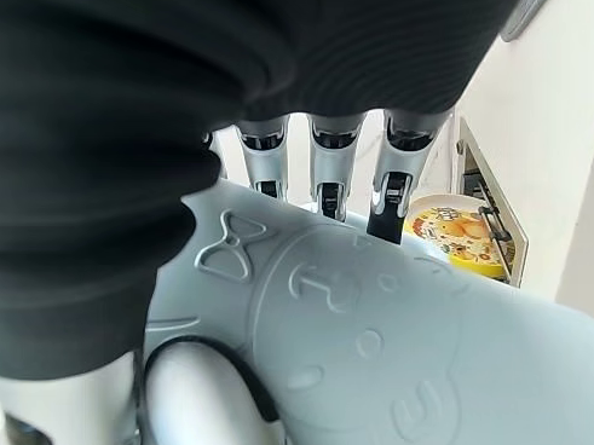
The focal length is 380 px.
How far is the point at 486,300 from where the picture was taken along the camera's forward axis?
107 millimetres

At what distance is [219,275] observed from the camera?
0.335ft

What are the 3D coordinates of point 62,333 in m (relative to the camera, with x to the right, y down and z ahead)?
(-0.037, 0.018, 0.058)

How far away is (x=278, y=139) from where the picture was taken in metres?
0.13

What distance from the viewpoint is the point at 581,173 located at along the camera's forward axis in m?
0.31

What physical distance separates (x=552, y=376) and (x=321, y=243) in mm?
67

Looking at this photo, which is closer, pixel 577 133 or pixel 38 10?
pixel 38 10

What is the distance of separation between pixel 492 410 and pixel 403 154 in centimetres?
7.5

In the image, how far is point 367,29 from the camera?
0.07 m

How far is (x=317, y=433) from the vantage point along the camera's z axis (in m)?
0.09

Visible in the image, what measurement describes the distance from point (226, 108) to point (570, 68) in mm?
360

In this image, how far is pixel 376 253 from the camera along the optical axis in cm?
11.2

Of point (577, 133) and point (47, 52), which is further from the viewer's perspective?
point (577, 133)

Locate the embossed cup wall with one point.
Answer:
(428, 368)

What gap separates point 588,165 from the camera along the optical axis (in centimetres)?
29.6

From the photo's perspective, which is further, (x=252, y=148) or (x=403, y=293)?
(x=252, y=148)

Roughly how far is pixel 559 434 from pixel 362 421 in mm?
46

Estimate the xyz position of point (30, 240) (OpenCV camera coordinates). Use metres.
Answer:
(-0.036, 0.002, 0.051)
